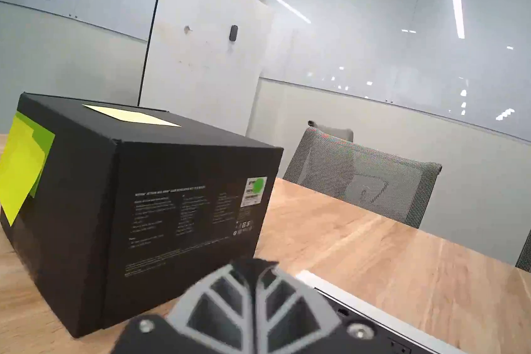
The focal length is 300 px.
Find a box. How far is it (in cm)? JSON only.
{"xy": [135, 209], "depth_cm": 21.5}
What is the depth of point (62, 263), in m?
0.222
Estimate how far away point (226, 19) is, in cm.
233.9
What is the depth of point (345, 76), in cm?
257.5
